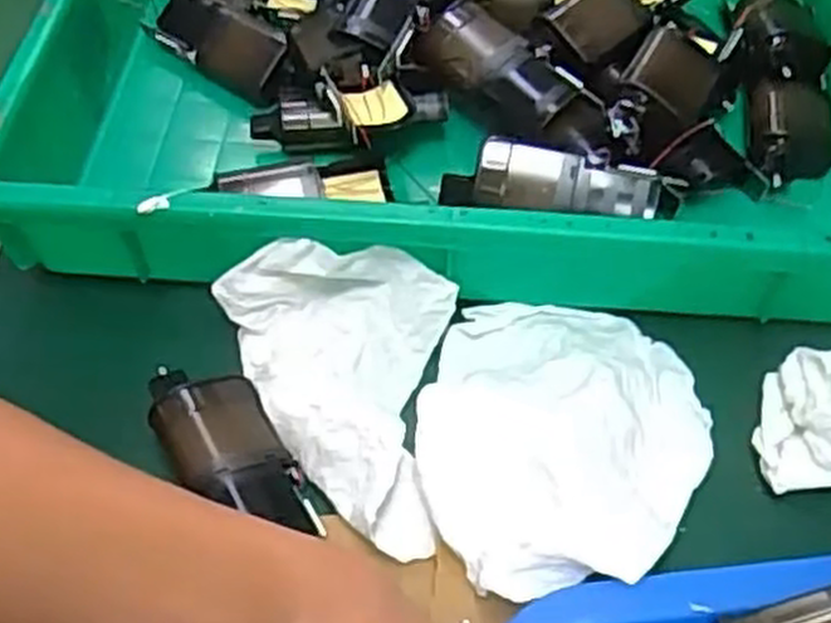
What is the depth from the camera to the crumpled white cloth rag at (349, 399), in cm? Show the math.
Edge pixels: (395, 249), (395, 560)
True size parallel to the image plane ≈ 11.4 cm
Apparent size = 560 − 249 = 311 px
Focal length ≈ 960 px
Distance from the camera = focal length × true size / apparent size = 960 × 11.4 / 311 = 35.2 cm
